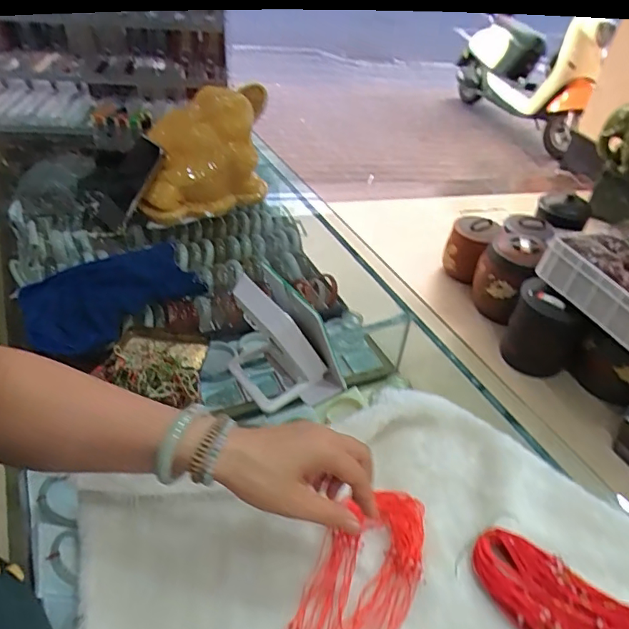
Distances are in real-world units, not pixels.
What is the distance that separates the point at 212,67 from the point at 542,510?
42.43 inches

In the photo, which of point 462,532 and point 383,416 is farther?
point 383,416

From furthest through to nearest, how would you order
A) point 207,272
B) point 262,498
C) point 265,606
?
1. point 207,272
2. point 265,606
3. point 262,498

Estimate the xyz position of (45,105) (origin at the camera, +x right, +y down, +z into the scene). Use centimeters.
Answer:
(-69.0, -53.6, 130.4)

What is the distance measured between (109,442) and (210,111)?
0.654 meters

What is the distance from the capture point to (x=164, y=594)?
0.445 m

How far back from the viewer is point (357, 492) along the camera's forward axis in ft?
1.371

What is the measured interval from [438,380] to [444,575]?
1.234 ft

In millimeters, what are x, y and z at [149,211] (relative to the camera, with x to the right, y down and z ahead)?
(-288, -181, 890)

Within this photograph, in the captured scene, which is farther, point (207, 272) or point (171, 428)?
point (207, 272)

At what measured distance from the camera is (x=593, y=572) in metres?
0.479

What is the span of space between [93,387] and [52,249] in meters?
0.613

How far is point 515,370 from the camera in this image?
6.445ft

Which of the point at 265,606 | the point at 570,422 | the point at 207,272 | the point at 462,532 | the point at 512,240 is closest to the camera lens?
the point at 265,606

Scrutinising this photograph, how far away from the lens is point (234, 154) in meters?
0.896

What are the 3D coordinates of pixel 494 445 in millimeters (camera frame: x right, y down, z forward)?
(204, 148, 575)

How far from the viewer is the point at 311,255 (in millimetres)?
1040

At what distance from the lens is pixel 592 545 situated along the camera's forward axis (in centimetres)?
49.4

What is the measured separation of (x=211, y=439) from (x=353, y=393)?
0.418m

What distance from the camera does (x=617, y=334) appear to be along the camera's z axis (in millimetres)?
1610

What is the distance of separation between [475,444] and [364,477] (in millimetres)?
217

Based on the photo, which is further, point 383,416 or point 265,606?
point 383,416

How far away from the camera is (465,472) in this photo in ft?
1.819
